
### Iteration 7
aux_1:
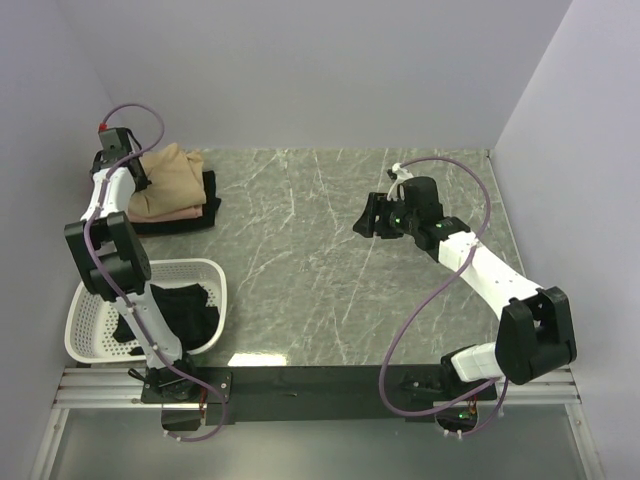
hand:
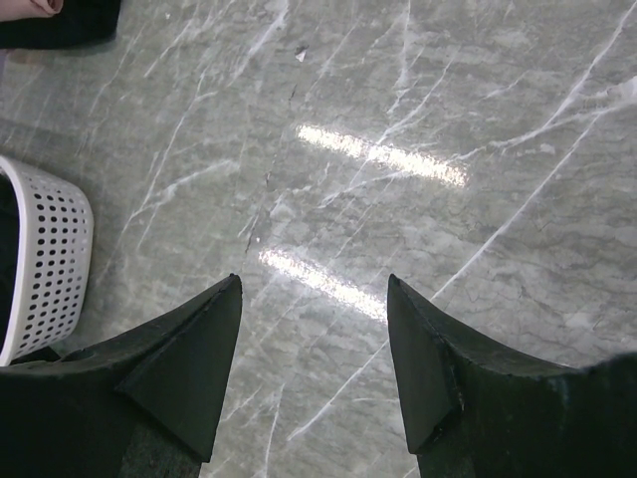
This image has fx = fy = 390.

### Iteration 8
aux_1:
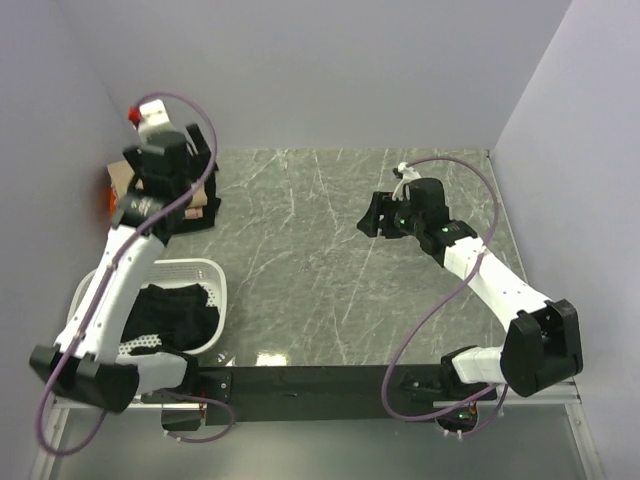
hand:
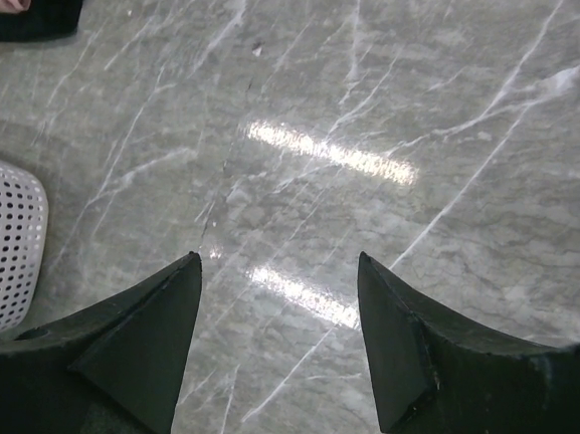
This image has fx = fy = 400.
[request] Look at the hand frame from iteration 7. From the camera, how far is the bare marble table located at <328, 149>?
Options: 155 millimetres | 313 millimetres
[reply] 313 millimetres
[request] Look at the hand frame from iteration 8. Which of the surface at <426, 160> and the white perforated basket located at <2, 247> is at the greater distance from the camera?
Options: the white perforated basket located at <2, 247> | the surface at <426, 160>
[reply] the white perforated basket located at <2, 247>
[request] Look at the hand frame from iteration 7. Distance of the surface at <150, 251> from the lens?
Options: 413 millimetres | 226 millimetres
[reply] 413 millimetres
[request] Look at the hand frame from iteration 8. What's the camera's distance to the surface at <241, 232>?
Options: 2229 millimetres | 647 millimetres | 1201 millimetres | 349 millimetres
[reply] 349 millimetres
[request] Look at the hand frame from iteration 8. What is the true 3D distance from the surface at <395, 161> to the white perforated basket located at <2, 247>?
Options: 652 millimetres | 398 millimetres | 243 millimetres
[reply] 398 millimetres
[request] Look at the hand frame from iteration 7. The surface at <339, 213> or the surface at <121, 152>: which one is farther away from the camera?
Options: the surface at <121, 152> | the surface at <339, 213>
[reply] the surface at <121, 152>
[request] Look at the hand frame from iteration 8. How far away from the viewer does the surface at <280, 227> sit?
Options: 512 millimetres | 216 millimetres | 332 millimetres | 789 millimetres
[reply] 332 millimetres
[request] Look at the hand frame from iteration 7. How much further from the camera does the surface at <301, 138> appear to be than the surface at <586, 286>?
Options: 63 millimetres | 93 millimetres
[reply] 93 millimetres
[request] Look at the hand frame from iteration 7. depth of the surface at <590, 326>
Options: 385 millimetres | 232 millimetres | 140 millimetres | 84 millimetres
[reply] 232 millimetres
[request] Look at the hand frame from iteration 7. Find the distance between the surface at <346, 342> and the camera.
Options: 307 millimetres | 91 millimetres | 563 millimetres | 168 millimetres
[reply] 307 millimetres
